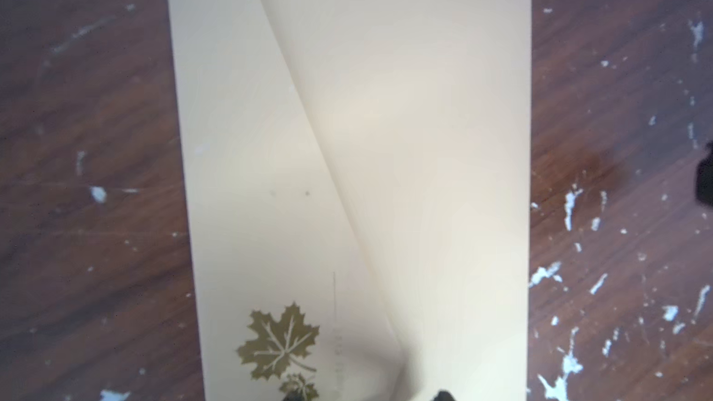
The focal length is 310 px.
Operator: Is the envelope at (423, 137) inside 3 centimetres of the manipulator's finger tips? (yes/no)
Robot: No
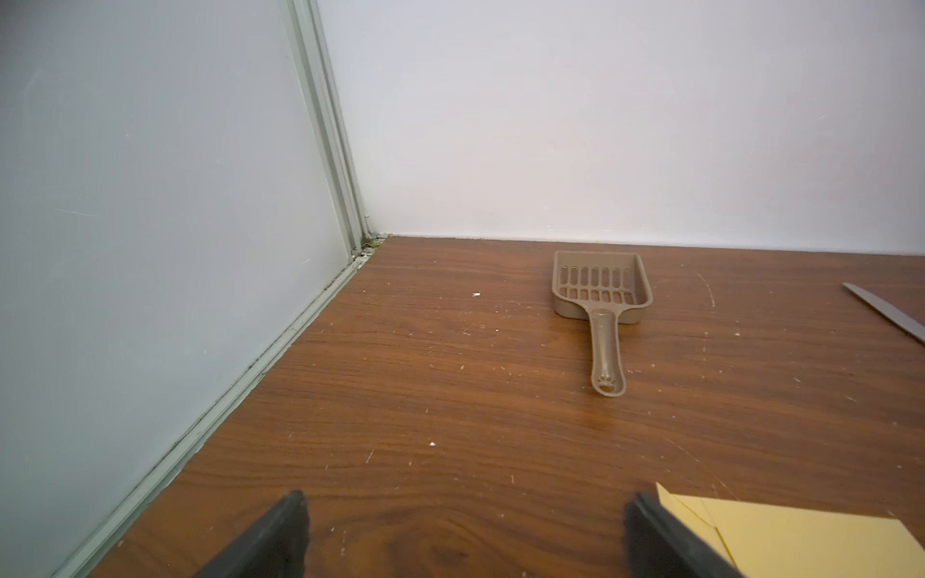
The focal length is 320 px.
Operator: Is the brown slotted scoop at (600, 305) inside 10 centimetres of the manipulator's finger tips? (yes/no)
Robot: No
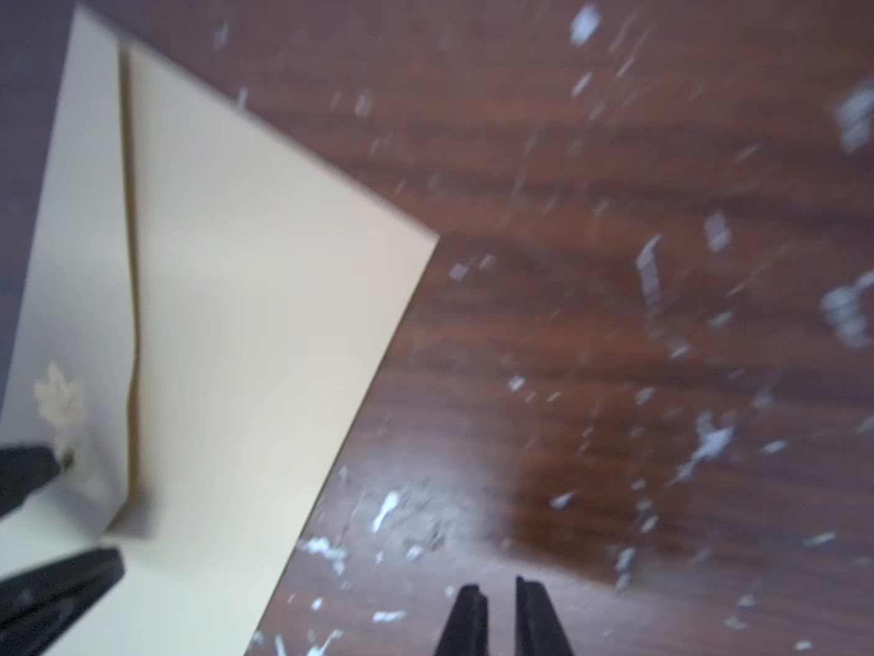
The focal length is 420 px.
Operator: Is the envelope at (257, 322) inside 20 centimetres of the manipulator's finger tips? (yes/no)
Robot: Yes
